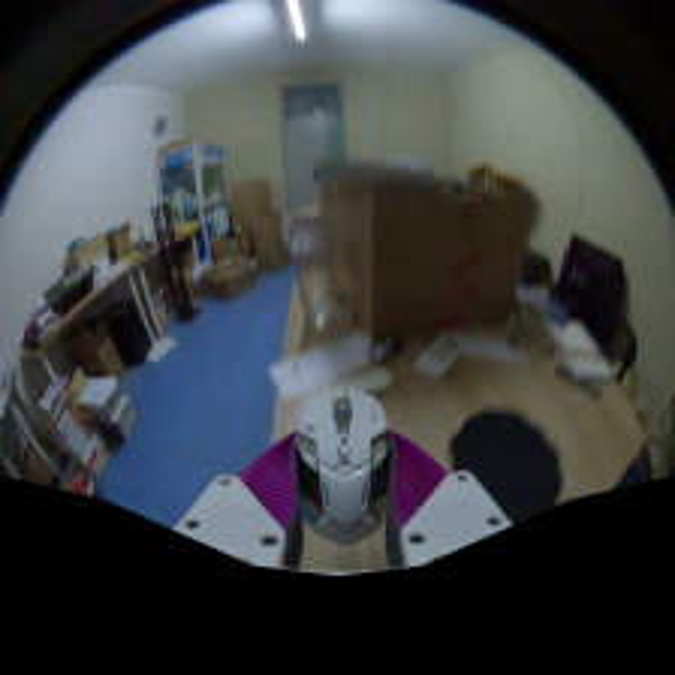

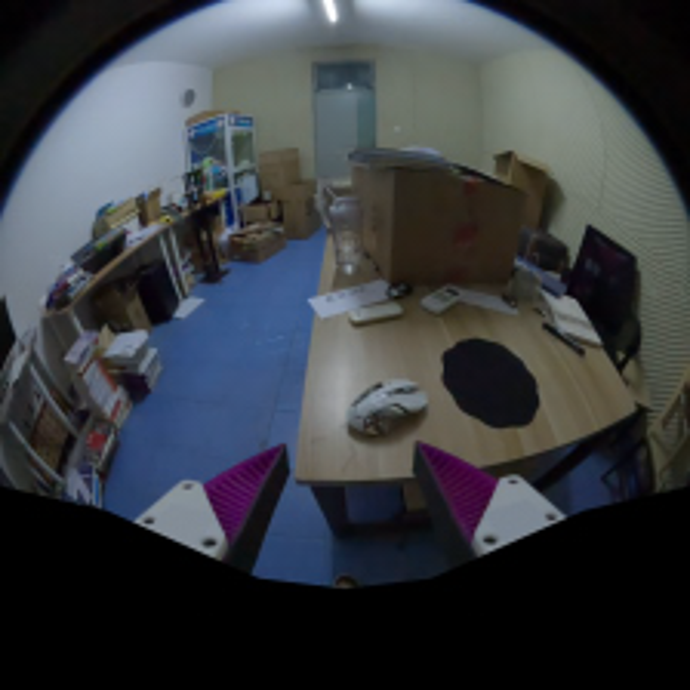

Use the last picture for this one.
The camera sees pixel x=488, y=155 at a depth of 2.6m.
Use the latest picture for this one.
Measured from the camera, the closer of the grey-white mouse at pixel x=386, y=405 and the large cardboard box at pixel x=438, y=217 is the grey-white mouse.
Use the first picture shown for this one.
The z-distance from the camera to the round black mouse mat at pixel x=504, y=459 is 0.3m.
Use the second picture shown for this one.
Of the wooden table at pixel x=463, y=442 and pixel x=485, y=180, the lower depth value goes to the wooden table at pixel x=463, y=442.
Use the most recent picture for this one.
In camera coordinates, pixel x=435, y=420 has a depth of 0.4m.
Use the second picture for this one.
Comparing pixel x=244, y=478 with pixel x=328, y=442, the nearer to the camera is pixel x=244, y=478.
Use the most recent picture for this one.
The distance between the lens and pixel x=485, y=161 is 2.7m.
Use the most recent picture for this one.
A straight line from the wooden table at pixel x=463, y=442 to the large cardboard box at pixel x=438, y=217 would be 0.5m long.
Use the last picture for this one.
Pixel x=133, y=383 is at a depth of 1.3m.
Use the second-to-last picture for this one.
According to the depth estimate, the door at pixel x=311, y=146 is 2.8m from the camera.
